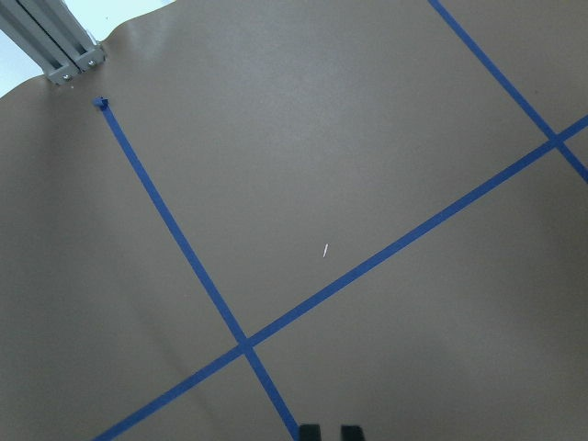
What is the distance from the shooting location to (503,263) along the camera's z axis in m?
0.43

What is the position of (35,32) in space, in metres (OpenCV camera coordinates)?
(-0.262, -0.188, 0.426)

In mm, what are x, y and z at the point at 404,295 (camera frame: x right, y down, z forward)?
(109, 76, 425)

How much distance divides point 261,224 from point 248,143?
0.312 ft

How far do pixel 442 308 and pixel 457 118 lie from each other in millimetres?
207

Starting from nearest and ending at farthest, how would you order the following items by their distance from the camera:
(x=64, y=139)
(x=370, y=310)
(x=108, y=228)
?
(x=370, y=310), (x=108, y=228), (x=64, y=139)

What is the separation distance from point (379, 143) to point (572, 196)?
0.20 m

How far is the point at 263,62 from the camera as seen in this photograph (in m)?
0.50

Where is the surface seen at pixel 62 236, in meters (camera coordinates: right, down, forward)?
(-0.253, 0.019, 0.463)

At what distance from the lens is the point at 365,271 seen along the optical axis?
0.43 meters

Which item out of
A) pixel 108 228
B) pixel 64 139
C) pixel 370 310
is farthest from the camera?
pixel 64 139

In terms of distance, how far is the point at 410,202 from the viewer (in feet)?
1.47

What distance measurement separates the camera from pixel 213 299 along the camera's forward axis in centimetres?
43.6

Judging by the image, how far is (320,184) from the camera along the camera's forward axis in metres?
0.46

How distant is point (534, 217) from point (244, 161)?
0.31 meters

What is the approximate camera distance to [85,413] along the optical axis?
41.6 centimetres

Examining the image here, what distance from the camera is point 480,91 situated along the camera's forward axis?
47.4cm

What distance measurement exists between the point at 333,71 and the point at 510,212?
24.8cm

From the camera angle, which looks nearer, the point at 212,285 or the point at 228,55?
the point at 212,285

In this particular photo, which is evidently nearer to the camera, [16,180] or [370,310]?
[370,310]

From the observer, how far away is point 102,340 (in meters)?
0.43

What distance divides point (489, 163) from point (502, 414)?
248mm

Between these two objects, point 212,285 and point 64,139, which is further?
point 64,139
